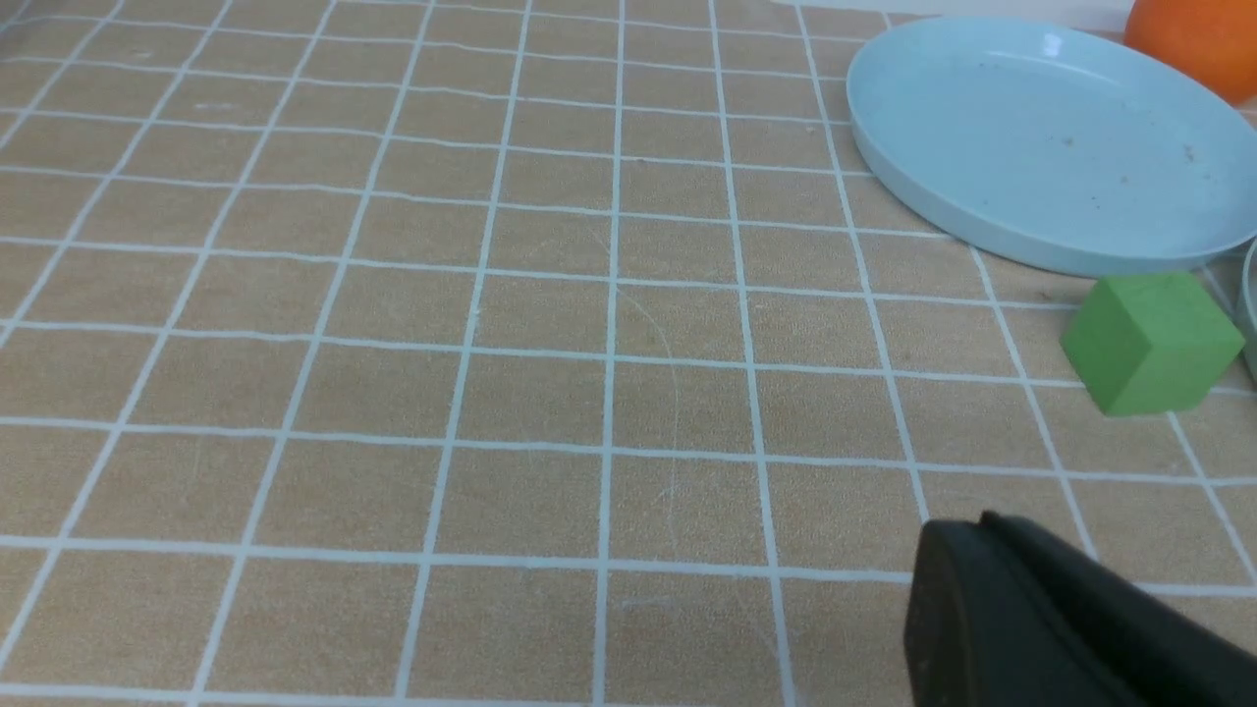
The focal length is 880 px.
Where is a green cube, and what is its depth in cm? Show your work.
Position in the image: (1150, 344)
Endpoints: (1098, 281), (1198, 405)
Size in pixels = sqrt((1198 - 1098)^2 + (405 - 281)^2) = 159 px
Real size: about 5.3 cm
Depth = focal length * real size / size in pixels = 880 * 5.3 / 159 = 29.3 cm
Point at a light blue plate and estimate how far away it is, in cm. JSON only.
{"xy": [1050, 138], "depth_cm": 40.0}
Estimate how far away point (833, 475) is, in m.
0.259
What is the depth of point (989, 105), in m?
0.415
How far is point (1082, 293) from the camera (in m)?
0.331
